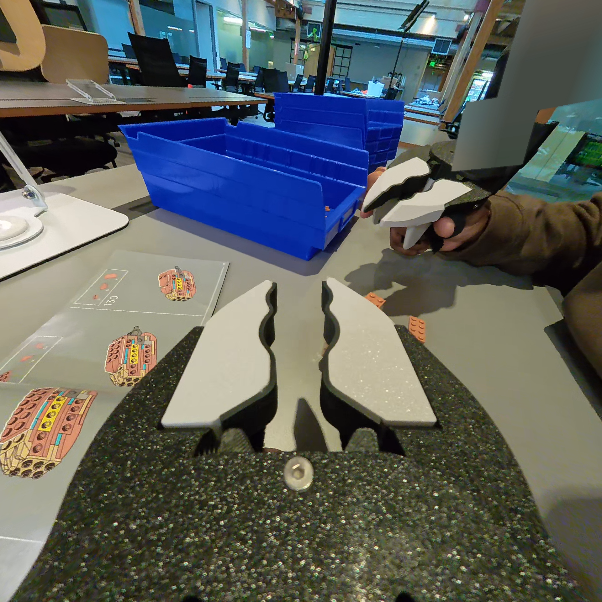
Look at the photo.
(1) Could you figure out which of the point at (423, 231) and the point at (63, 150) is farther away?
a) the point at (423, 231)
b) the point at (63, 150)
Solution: b
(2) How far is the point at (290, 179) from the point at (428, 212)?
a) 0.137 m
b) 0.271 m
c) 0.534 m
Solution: a
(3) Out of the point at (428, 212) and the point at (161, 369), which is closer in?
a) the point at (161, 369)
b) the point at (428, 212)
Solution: a
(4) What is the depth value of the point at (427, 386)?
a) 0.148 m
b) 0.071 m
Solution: b
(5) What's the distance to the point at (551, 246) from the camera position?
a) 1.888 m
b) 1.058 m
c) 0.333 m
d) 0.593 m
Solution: c
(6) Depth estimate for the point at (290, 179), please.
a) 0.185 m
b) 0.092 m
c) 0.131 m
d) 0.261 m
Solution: d
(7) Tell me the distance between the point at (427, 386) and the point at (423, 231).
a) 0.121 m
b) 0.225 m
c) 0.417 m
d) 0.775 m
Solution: b
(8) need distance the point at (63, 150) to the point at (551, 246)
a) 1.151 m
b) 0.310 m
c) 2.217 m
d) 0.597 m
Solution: c
